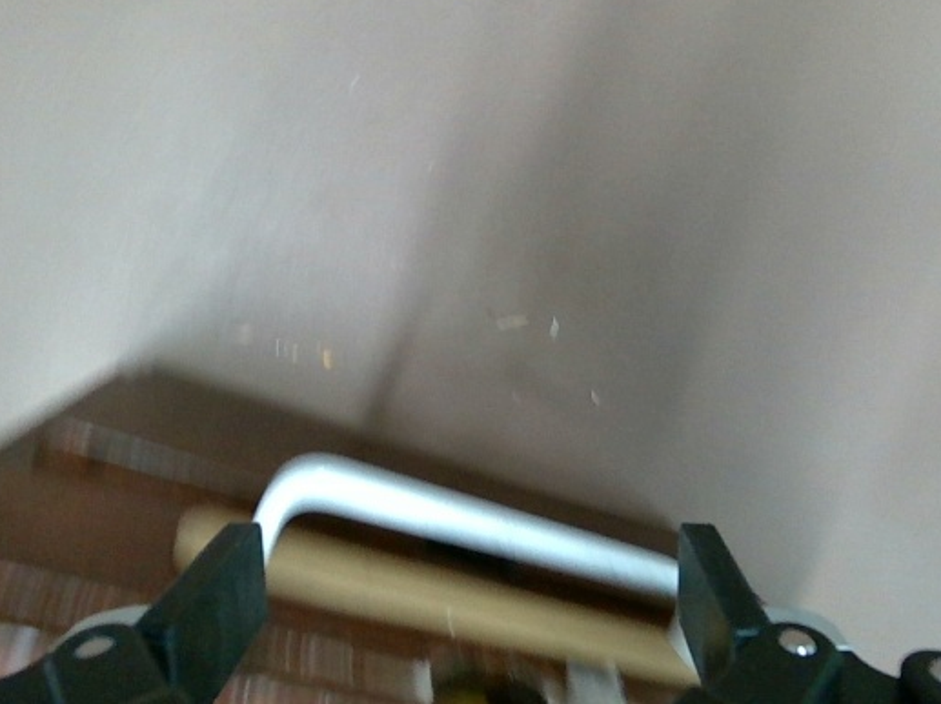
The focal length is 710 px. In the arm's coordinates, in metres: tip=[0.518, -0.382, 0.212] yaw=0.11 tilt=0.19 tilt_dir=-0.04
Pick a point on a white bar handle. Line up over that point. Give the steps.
White bar handle: pixel (475, 519)
Where the gripper would land: (421, 345)
Gap right in the picture ≈ 0.010 m
Gap up in the picture ≈ -0.030 m
Picture right, in the arm's axes = (cos(yaw), sin(yaw)) = (cos(0.11), sin(0.11)) = (0.994, 0.110)
Picture up, in the arm's axes = (-sin(yaw), cos(yaw)) = (-0.110, 0.994)
Move = gap right × picture right + gap up × picture up = 0.010 × (0.994, 0.110) + (-0.030) × (-0.110, 0.994) = (0.013, -0.029) m
Target = tip + move = (0.518, -0.382) + (0.013, -0.029) = (0.531, -0.411) m
Distance to move = √(0.013² + (-0.029)²) = 0.032 m
Lined up to begin with (within 0.02 m)? 0.032 ≥ 0.02, so no
